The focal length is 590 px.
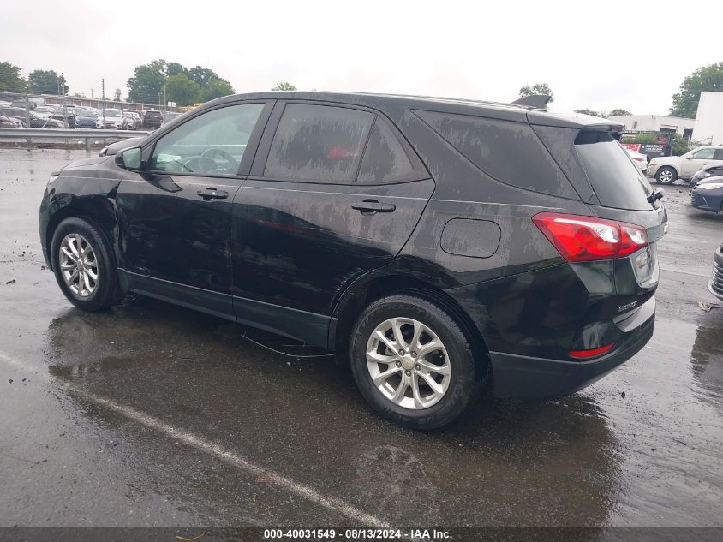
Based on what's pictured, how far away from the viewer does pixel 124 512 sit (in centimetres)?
261

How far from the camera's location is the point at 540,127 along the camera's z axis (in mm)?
3189

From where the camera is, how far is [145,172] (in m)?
4.55

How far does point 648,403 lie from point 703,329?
2.18 meters

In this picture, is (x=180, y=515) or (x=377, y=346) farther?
(x=377, y=346)

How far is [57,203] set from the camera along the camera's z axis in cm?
498

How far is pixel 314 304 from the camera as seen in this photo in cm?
372

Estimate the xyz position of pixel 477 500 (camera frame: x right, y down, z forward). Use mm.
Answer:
(562, 1112, 2834)

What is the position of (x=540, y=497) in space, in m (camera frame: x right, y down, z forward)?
(0.89, 1.12, 2.89)

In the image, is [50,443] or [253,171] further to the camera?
[253,171]

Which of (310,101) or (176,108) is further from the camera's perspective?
(176,108)

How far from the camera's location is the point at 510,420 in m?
3.65

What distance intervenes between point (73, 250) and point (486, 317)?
3.60 meters

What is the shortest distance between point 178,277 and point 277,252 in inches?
39.9

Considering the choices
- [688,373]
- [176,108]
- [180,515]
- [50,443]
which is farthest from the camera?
[176,108]

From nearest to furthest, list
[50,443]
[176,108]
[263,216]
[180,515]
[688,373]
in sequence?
[180,515] < [50,443] < [263,216] < [688,373] < [176,108]

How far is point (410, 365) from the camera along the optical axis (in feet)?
11.1

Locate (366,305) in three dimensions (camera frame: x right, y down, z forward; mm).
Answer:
(29, 214, 3652)

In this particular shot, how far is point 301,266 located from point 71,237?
7.93ft

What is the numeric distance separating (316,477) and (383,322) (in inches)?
37.9

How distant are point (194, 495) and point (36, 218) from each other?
302 inches

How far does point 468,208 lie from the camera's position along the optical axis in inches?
125

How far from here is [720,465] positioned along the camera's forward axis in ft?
10.6
